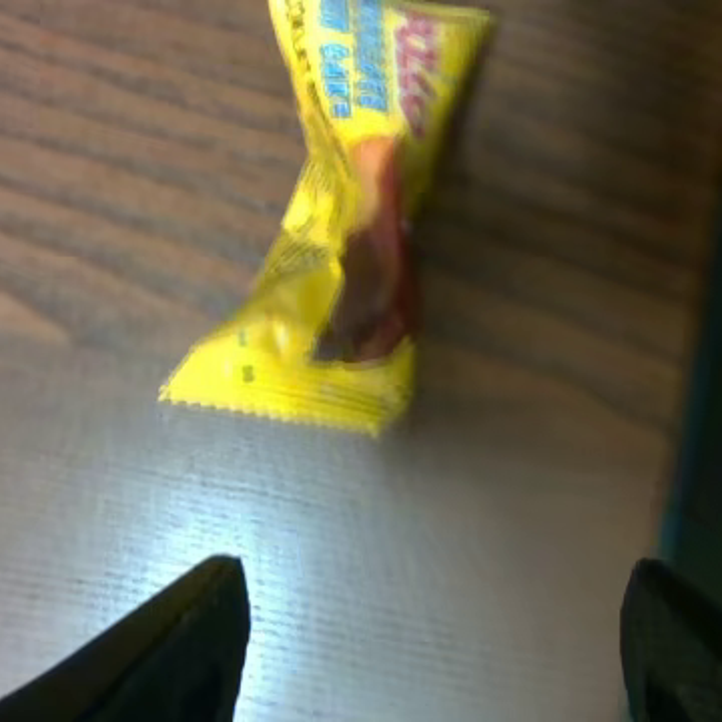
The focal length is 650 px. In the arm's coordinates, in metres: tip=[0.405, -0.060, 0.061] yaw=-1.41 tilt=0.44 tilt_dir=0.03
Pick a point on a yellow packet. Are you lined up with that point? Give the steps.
Yellow packet: at (307, 359)
Where the gripper would land: (409, 486)
Gap right in the image ~ -0.021 m
Gap up in the image ~ 0.033 m
Image right, in the arm's axes = (cos(yaw), sin(yaw)) = (cos(-1.41), sin(-1.41)) = (0.160, -0.987)
Image up, in the arm's axes = (-sin(yaw), cos(yaw)) = (0.987, 0.160)
Move = gap right * image right + gap up * image up = -0.021 * (0.160, -0.987) + 0.033 * (0.987, 0.160) = (0.029, 0.026) m
New position = tip + move = (0.405, -0.060) + (0.029, 0.026) = (0.434, -0.034) m
Length of the move = sqrt(0.029**2 + 0.026**2) = 0.039 m
Lined up (within 0.02 m)? 0.039 >= 0.02, so no
